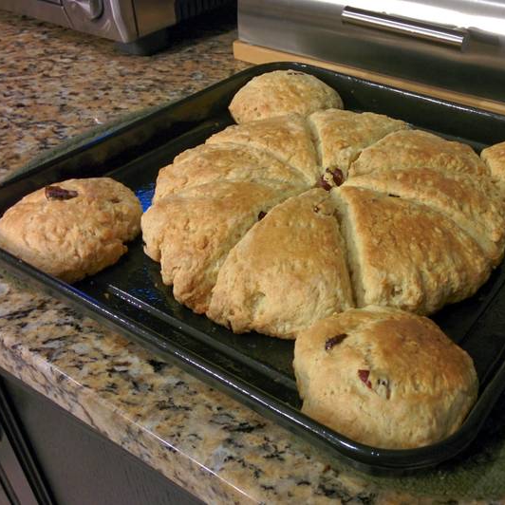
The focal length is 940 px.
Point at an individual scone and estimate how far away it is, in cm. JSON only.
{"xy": [384, 377], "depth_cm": 44.5}
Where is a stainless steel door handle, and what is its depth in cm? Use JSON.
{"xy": [405, 27], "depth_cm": 69.3}
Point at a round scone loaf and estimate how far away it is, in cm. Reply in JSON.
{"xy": [330, 227], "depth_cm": 53.5}
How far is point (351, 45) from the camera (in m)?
0.74
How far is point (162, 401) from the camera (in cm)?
47.4
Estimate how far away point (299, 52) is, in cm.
77.7
